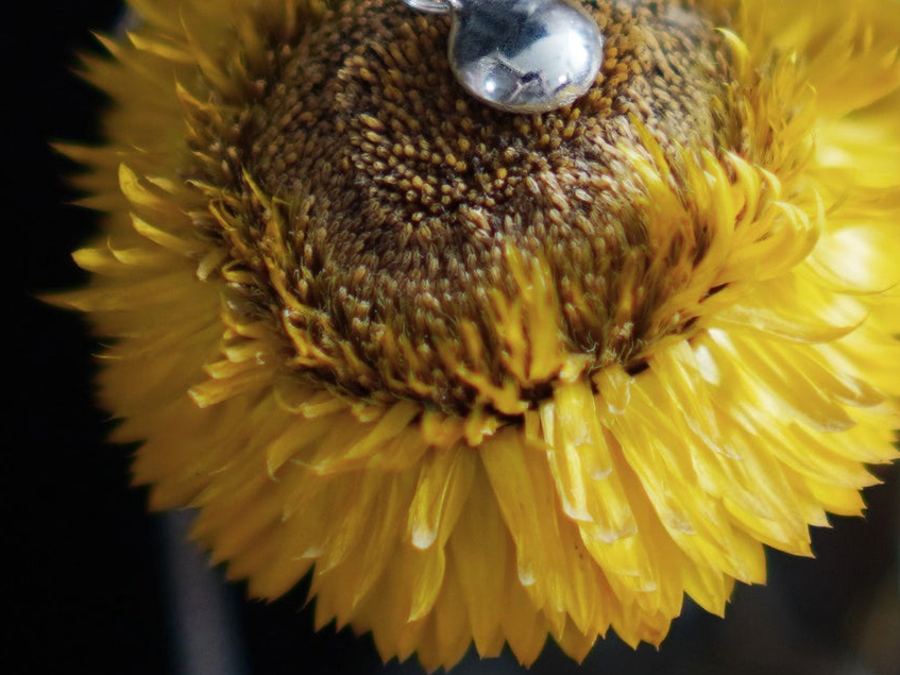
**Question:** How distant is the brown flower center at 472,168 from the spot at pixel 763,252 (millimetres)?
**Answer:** 15 mm

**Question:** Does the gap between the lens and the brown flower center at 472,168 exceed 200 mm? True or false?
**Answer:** false

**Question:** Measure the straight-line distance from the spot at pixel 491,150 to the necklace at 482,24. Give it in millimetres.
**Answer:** 7 mm

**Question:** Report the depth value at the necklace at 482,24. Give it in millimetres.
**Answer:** 88 mm

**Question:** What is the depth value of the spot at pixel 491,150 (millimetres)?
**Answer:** 91 mm

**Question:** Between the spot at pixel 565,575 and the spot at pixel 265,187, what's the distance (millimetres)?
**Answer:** 25 mm

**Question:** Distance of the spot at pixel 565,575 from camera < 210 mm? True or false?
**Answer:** true

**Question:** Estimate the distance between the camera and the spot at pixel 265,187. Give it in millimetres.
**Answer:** 93 mm

